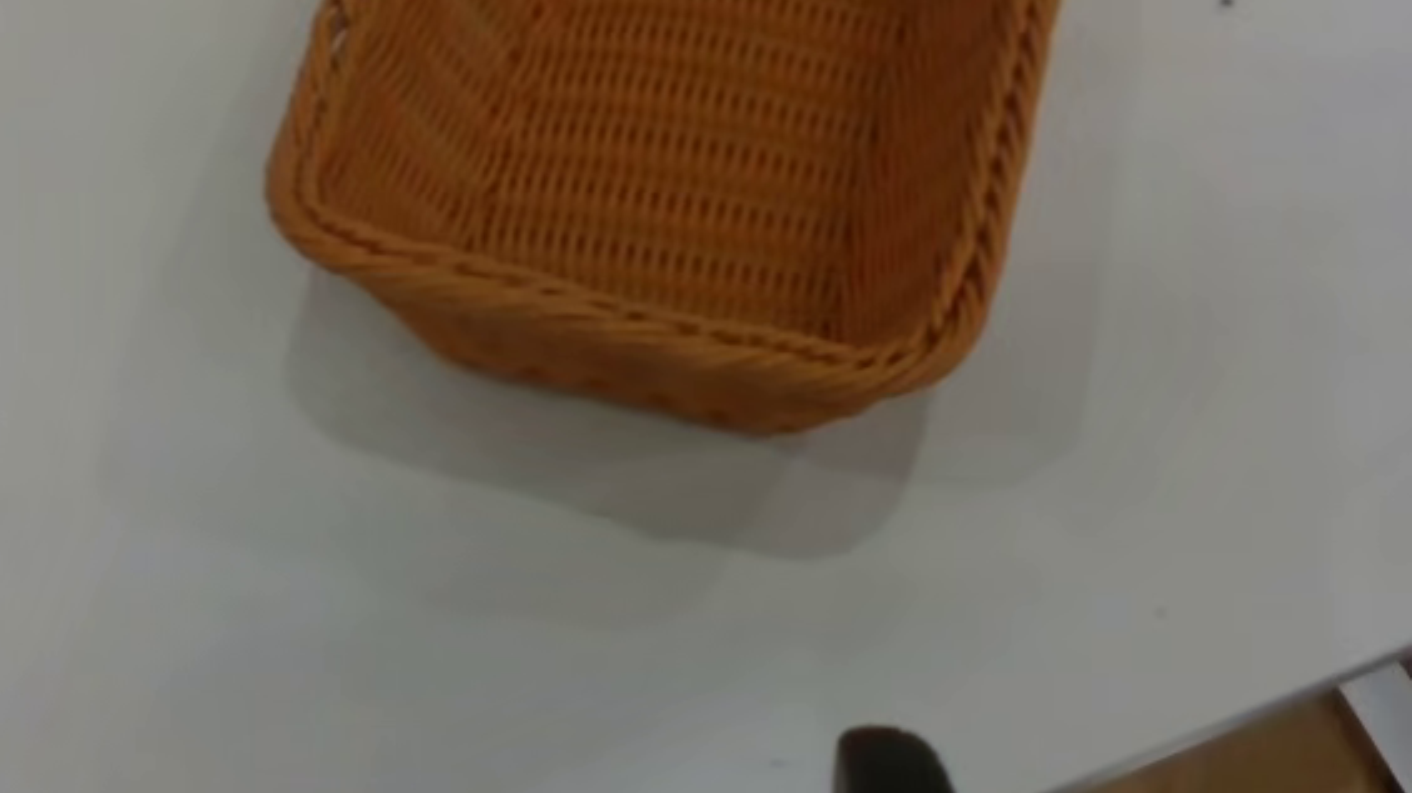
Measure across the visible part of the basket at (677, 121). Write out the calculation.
True span: about 20.7 cm
Opposite edges: (271, 153), (1027, 153)
Span in the image = 1027 - 271 = 756 px
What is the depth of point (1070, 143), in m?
0.530
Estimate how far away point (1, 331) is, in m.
0.505
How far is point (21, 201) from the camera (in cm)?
52.8
